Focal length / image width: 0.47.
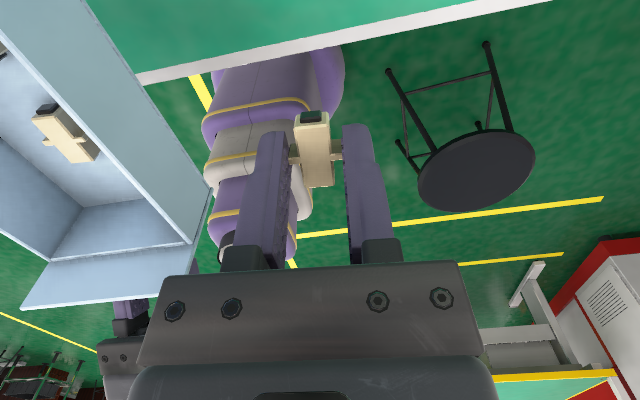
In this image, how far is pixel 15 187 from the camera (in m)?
0.171

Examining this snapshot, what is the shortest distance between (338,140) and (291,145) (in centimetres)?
2.0

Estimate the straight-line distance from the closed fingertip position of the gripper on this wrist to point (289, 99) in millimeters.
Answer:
585

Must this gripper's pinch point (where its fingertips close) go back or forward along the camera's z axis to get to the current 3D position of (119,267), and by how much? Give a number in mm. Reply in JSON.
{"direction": "forward", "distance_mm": 44}

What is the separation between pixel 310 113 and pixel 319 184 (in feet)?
0.095

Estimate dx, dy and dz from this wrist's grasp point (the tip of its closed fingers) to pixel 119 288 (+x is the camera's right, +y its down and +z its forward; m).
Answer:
(-0.103, 0.070, 0.034)

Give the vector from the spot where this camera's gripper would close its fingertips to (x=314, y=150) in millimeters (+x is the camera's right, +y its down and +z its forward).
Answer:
(0, 4, -9)

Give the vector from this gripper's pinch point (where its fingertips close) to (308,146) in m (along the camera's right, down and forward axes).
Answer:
(-0.003, 0.003, -0.010)

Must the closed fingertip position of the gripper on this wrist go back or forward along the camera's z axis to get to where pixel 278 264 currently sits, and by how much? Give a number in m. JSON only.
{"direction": "back", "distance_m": 0.034}

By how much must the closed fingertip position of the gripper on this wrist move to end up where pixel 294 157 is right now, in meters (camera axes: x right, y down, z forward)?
(-0.008, 0.007, -0.007)

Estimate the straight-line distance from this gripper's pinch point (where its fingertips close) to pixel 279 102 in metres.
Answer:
0.584

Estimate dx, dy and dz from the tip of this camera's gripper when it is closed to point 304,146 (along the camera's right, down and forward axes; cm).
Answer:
(-0.4, 0.3, -1.0)

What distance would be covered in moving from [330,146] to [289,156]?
1.7 centimetres

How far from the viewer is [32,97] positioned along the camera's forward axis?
15.0 centimetres

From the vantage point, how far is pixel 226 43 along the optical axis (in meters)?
0.299

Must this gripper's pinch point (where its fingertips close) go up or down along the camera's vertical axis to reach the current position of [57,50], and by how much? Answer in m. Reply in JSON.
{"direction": "up", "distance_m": 0.028}

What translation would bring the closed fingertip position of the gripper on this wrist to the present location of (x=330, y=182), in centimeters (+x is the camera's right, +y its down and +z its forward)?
(0.6, 1.6, 0.0)

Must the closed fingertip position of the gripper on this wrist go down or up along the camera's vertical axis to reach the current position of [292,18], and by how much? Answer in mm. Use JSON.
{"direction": "up", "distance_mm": 142}

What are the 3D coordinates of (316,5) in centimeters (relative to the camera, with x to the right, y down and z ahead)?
(-0.3, -17.2, 27.6)

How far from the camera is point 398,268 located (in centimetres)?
6.9
